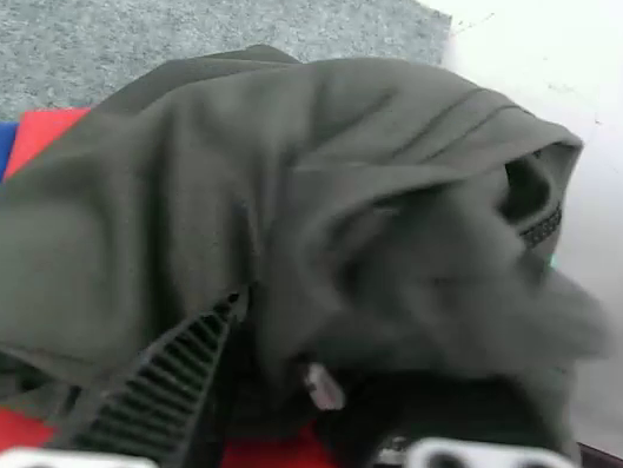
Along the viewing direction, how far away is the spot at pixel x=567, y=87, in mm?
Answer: About 301 mm from the camera.
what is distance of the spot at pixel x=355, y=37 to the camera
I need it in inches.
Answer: Estimated at 10.5 in.
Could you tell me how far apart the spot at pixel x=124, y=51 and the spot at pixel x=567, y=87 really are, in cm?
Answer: Around 23.5 cm, point to point.
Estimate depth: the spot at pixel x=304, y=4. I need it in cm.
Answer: Somewhere near 26.3 cm.
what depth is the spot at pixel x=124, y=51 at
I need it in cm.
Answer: It's roughly 22.8 cm from the lens.
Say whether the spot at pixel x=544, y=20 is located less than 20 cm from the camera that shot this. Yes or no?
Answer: no
